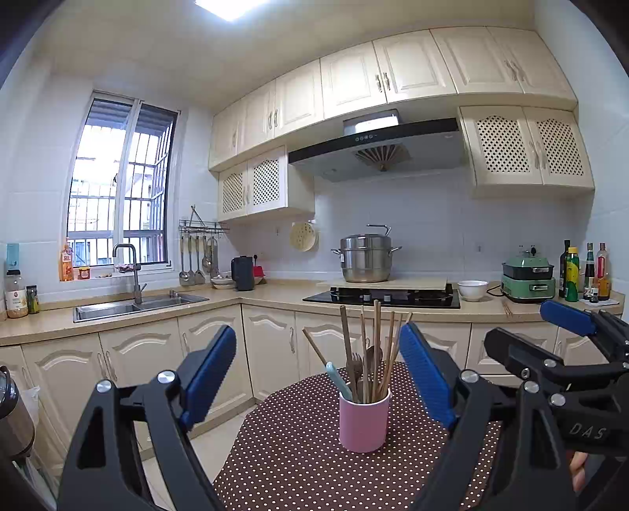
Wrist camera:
point (190, 93) depth (from camera) = 1.40 meters
point (158, 129) depth (from camera) = 1.44 meters
point (144, 313) depth (from camera) = 0.90 meters
point (224, 403) depth (from camera) = 1.21 meters
